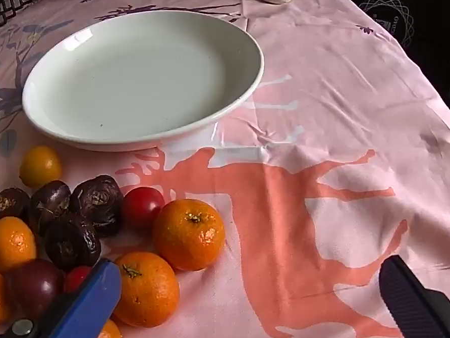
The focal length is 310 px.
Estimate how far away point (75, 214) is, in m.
0.176
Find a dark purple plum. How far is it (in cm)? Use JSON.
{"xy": [35, 286], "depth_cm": 14.1}
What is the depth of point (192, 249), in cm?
17.3
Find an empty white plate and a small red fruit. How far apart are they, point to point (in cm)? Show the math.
Empty white plate: at (241, 53), depth ≈ 32.8 cm
Small red fruit: at (141, 206), depth ≈ 19.3 cm
Difference across the image ≈ 16.4 cm
Depth difference = 32.8 − 19.3 = 13.5 cm
Straight-line distance = √(difference across the image² + depth difference²) = √(16.4² + 13.5²) = 21.2 cm
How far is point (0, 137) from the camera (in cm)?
24.8
